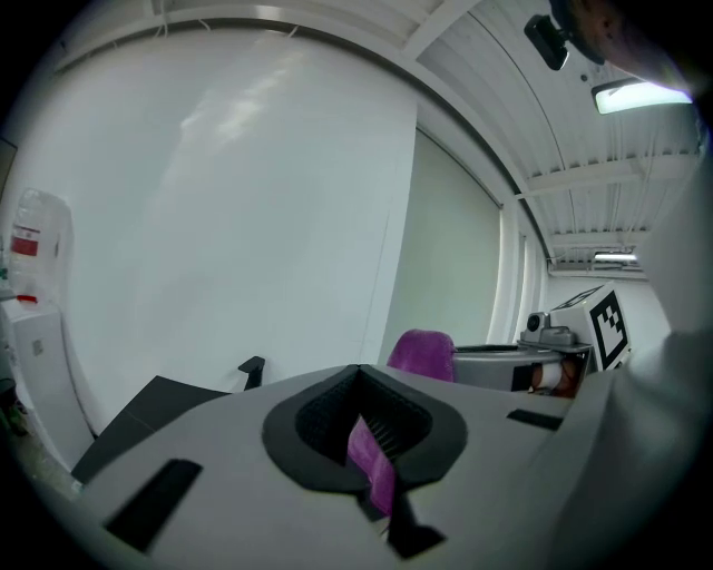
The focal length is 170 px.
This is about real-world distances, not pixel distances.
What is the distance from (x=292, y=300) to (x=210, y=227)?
1.274 feet

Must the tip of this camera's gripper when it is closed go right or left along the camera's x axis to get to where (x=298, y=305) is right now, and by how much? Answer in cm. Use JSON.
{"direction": "left", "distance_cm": 22.2}

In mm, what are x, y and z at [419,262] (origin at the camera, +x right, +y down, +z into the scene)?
(396, -143, 1029)

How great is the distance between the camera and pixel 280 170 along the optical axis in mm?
530

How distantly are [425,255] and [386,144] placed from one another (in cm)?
69.7

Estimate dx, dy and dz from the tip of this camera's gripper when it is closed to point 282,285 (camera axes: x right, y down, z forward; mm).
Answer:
(-270, -50, 450)

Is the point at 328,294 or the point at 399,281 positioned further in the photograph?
the point at 399,281

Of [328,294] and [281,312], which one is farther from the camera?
[328,294]

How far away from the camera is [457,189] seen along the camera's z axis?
123.0 centimetres

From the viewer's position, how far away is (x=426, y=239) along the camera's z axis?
3.460 ft

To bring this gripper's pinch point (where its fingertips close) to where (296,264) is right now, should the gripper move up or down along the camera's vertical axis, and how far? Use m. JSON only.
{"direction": "up", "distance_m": 0.125}

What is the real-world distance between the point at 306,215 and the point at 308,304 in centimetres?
33.0

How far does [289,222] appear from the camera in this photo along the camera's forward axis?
1.834 ft

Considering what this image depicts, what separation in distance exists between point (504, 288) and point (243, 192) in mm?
2334

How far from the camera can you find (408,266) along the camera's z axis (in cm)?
99.1

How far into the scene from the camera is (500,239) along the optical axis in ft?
5.306

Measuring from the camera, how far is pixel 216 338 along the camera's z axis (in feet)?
1.537

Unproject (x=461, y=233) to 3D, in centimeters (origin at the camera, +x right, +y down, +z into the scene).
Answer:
(87.2, -43.0, 124.2)

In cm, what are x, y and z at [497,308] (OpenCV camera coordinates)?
(156.4, 27.4, 155.1)

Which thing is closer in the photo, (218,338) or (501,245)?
(218,338)

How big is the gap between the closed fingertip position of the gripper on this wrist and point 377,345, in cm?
65.8

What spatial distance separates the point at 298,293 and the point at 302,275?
2.61 inches

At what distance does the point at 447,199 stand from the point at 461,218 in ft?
0.737

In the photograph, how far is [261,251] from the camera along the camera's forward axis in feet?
1.723

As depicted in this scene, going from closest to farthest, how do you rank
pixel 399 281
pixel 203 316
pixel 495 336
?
1. pixel 203 316
2. pixel 399 281
3. pixel 495 336

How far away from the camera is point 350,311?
667 millimetres

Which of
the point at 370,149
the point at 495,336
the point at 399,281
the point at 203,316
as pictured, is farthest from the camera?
the point at 495,336
